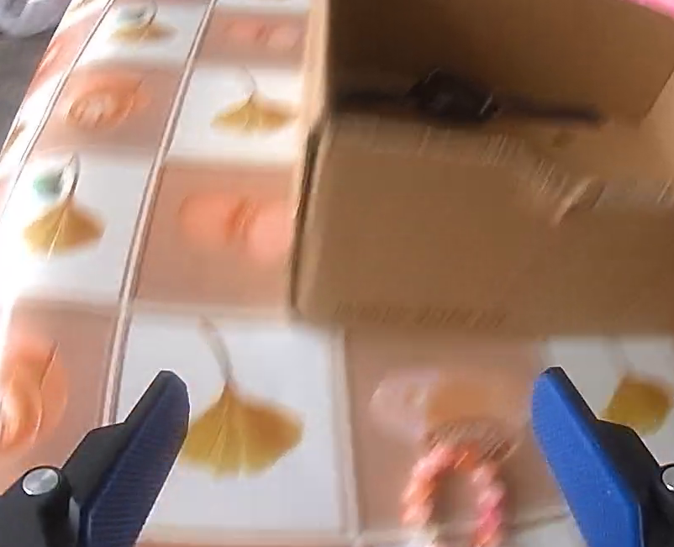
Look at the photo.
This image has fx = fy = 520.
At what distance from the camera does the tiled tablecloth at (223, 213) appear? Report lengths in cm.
I'd say 26.2 cm.
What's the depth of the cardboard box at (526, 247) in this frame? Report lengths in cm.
It's 17.5 cm away.
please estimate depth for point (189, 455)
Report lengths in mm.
Roughly 189 mm from the viewpoint.
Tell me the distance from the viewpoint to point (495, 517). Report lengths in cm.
Point (495, 517) sits about 18.7 cm away.
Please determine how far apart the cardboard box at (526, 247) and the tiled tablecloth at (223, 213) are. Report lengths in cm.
Roughly 15.5 cm in a straight line.
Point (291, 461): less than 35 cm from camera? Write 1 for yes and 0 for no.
1
